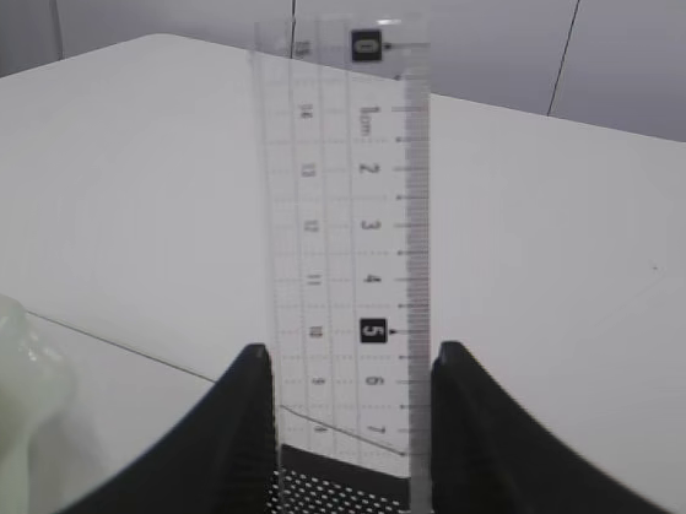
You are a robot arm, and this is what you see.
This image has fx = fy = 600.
Depth-wise, how much farther is pixel (676, 244) than pixel (567, 480)?
(1) 425 millimeters (2) 200 millimeters (3) 902 millimeters (4) 94 millimeters
-> (1) 425 millimeters
How far is pixel (338, 501) from me, looking through this camera?
(1) 124 millimeters (2) 238 millimeters
-> (1) 124 millimeters
I need to know which of pixel (605, 260) and pixel (394, 231) is farther from the camera.
(1) pixel (394, 231) (2) pixel (605, 260)
-> (2) pixel (605, 260)
What is the depth value of pixel (118, 281)?
(1) 721 millimeters (2) 413 millimeters
-> (2) 413 millimeters
depth from camera for pixel (584, 37)
(1) 1057 millimeters (2) 755 millimeters
-> (2) 755 millimeters
Measure how far pixel (676, 244) and pixel (338, 501) are from each other.
(1) 803 millimeters (2) 274 millimeters (3) 470 millimeters
-> (3) 470 millimeters
